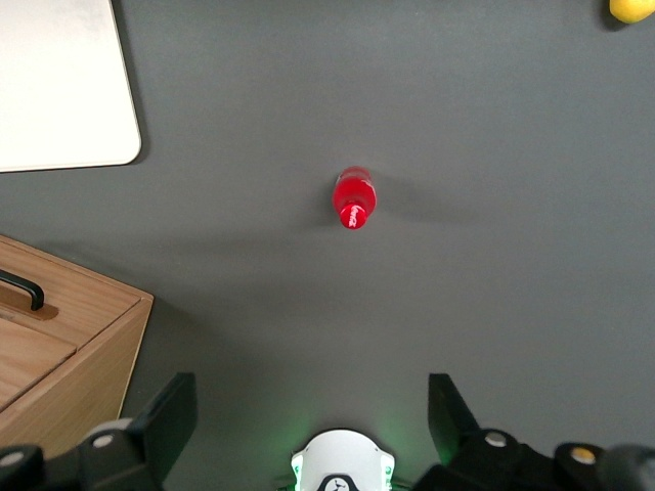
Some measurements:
is there a cabinet here
Answer: yep
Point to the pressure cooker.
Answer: not in view
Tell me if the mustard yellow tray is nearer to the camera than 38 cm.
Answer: no mustard yellow tray in this image
How far is the spot at (565, 69) to the spot at (245, 86), in centimetres? Digits only.
Answer: 42.5
Please tell me the depth of the spot at (621, 465) as seen from the camera. Report lengths in centimetres. Digits only.
Answer: 9.0
